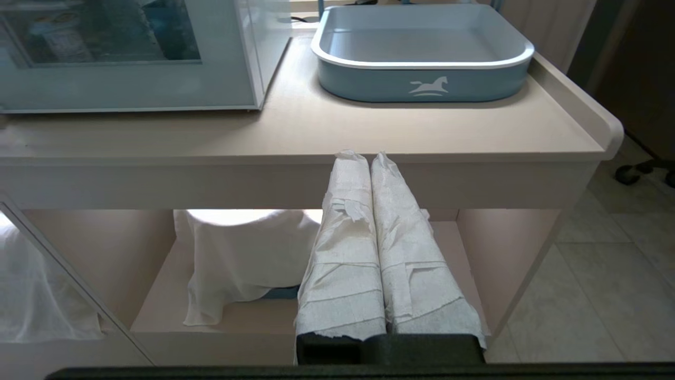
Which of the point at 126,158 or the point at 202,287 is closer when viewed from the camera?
the point at 126,158

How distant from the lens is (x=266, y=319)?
791mm

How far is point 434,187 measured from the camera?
45.6 centimetres

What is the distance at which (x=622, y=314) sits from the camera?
121.3 centimetres

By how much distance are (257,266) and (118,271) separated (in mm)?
304

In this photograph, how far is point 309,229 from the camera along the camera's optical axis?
685 millimetres

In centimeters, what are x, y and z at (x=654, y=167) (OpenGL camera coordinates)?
(147.0, 11.6, -158.3)

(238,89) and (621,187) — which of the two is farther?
(621,187)

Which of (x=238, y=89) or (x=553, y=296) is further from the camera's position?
(x=553, y=296)

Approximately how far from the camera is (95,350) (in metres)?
0.835

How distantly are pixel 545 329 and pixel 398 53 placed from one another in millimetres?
1077

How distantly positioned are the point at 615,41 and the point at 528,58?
2.115 metres

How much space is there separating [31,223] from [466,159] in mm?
673

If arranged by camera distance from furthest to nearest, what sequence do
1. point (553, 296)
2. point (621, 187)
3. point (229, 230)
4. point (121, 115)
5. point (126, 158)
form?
point (621, 187) > point (553, 296) > point (229, 230) > point (121, 115) > point (126, 158)

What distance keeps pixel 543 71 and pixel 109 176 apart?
65.7 cm

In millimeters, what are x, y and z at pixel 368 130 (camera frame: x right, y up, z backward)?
(40, 82, -462)

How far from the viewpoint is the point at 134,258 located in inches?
31.36

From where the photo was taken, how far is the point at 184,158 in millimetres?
432

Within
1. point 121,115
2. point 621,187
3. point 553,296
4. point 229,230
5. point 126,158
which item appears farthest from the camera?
point 621,187

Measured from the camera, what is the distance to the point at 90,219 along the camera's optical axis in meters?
0.664

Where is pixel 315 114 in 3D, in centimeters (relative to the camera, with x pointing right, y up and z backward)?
(-3.4, 11.3, -49.8)

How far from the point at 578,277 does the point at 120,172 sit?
1.526 m

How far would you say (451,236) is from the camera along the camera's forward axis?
963mm
